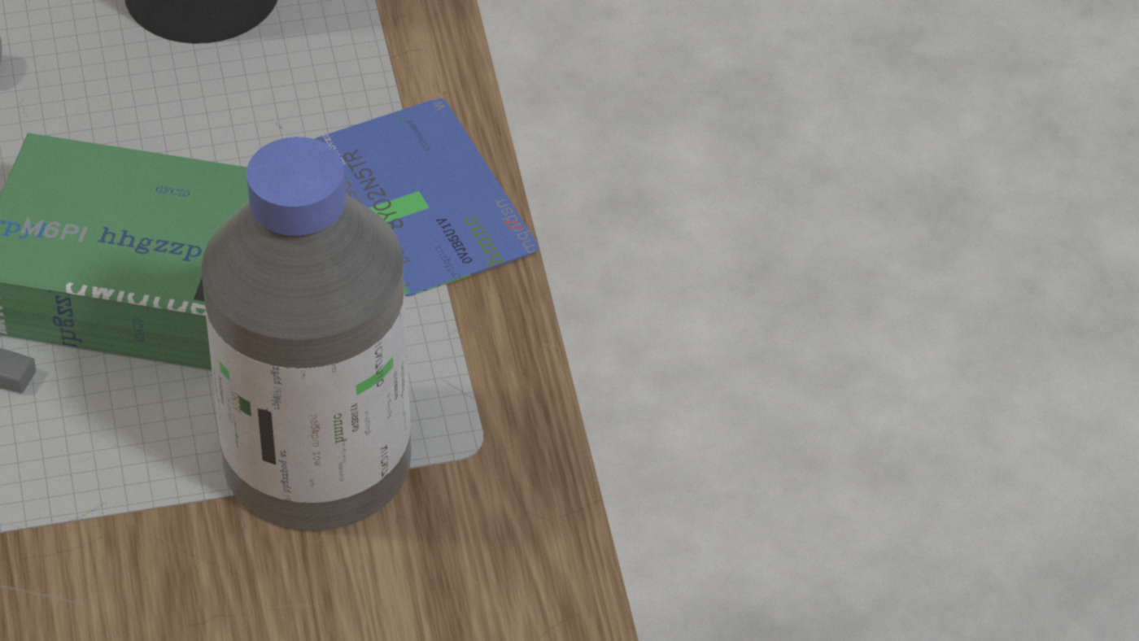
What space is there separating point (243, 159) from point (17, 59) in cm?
10.3

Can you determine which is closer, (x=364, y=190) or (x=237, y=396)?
(x=237, y=396)

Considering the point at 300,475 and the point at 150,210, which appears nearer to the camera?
the point at 300,475

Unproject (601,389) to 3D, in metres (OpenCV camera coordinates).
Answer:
(0.020, 0.042, 2.093)

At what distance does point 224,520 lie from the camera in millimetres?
1132

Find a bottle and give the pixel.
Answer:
[307,344]

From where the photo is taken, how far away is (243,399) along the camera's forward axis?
108.7 centimetres

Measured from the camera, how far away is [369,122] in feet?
4.113

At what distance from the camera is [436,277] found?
47.34 inches

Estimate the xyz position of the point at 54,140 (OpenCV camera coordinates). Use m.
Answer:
(-0.183, -0.064, 1.206)

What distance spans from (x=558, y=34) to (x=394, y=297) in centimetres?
124.6

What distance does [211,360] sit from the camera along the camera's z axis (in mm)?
1099

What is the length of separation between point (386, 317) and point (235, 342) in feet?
0.158

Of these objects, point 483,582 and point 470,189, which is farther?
point 470,189

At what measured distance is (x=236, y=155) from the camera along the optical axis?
1.243 m

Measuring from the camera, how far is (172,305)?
3.786 ft

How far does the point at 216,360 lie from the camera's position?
1.089 metres

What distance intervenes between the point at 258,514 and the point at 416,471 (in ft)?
0.183
